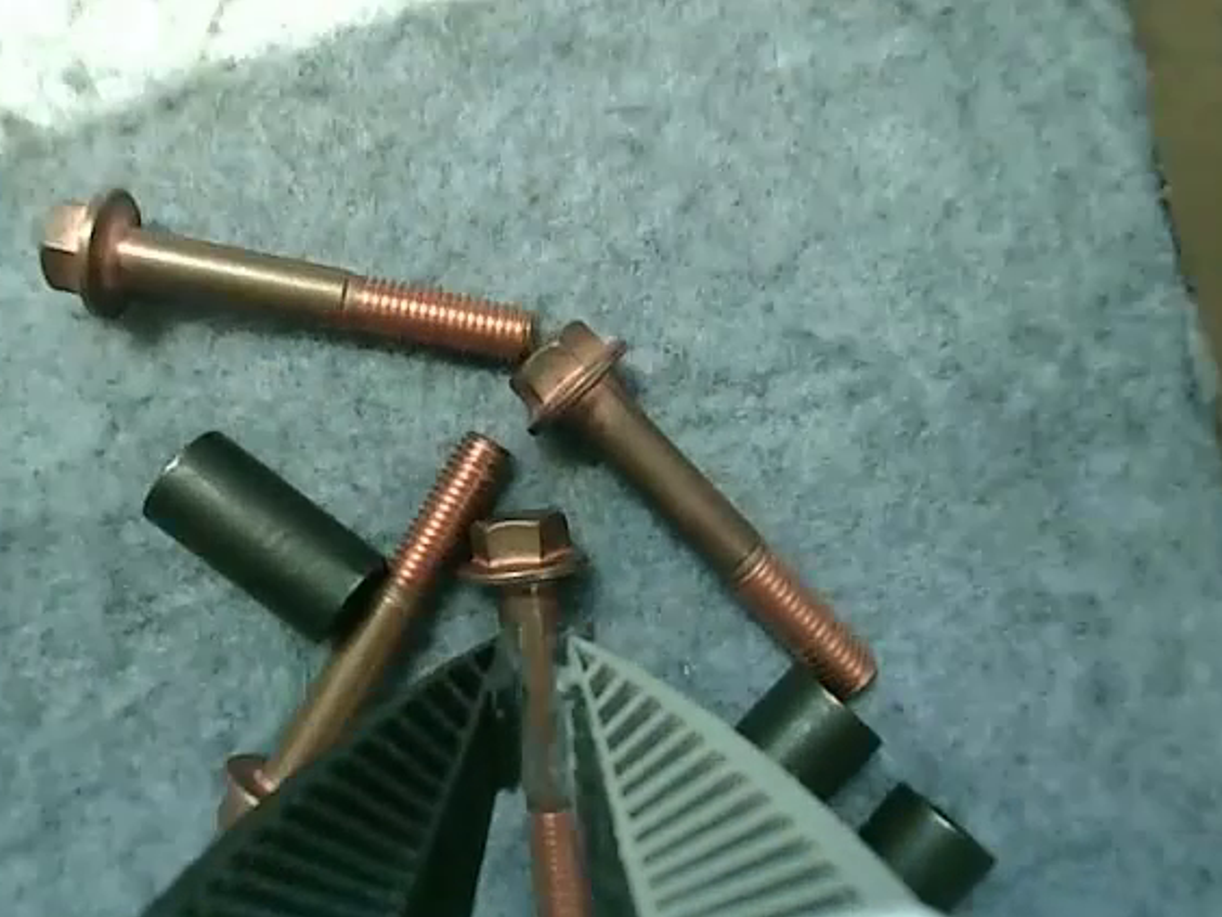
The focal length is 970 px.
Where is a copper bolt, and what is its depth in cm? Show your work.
Location: (568, 386)
Edges: (546, 347), (789, 650)
Size in pixels = sqrt((789 - 546)^2 + (650 - 347)^2) = 388 px
True size: about 6.3 cm
Depth = focal length * true size / size in pixels = 970 * 6.3 / 388 = 15.8 cm
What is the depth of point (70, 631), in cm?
16.3
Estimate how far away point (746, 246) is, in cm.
16.0
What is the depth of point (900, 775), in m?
0.16
